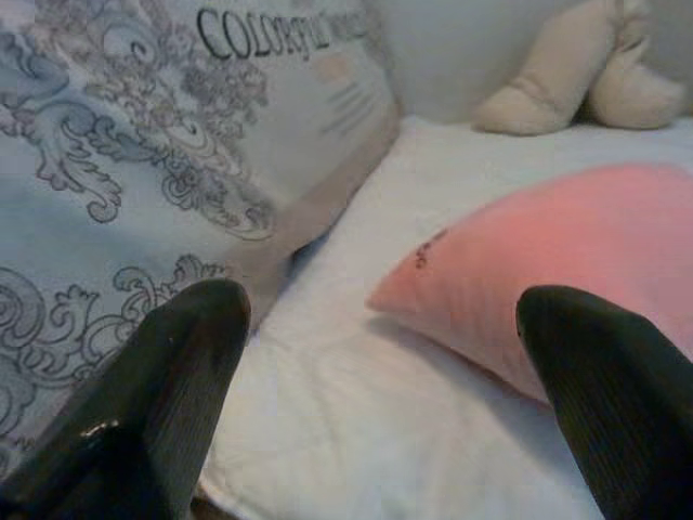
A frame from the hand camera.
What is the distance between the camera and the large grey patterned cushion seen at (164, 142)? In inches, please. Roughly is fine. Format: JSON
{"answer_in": 16}
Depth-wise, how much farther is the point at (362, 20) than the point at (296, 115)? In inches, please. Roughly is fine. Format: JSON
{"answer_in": 19}
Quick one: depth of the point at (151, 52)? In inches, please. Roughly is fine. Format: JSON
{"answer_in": 17}
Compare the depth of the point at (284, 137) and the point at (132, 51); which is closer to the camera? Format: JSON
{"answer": "point at (132, 51)"}
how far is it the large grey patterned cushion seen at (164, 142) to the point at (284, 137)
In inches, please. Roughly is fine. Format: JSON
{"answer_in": 9}
